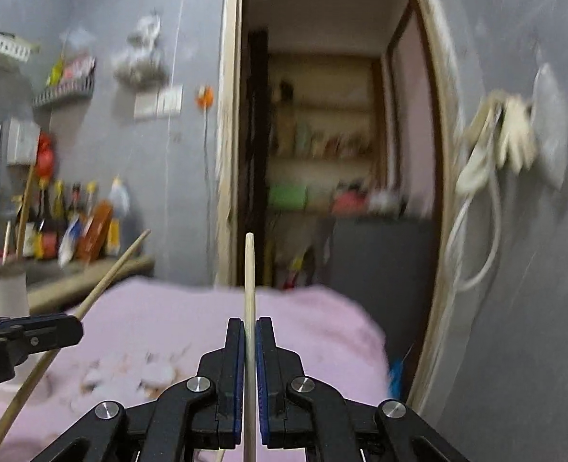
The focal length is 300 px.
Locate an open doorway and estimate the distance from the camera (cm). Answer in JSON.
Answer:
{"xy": [325, 146], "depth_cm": 210.8}

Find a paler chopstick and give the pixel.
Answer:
(249, 266)

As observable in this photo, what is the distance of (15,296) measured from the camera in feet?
0.57

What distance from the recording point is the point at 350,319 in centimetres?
42.7

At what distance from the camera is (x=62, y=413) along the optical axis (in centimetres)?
17.2

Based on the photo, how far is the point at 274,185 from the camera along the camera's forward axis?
207.7cm

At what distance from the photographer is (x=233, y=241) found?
2.970 feet

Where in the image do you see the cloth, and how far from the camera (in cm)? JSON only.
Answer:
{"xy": [176, 323], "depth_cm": 40.9}

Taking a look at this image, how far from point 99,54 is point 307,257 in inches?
62.37

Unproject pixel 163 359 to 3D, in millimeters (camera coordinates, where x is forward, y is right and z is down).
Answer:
(309, -142, 154)

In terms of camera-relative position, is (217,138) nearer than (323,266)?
Yes

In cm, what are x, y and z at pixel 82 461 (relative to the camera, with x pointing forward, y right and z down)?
(4.0, -4.6, 5.4)

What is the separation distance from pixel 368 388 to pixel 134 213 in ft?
2.82

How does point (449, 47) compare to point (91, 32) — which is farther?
point (91, 32)

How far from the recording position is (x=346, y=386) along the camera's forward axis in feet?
0.90

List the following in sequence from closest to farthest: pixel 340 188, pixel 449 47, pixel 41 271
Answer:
pixel 41 271
pixel 449 47
pixel 340 188

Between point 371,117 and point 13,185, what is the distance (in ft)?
7.24

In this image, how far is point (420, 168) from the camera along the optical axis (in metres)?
1.48

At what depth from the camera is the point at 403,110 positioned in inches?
66.68

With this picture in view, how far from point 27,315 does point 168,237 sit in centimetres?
69.6
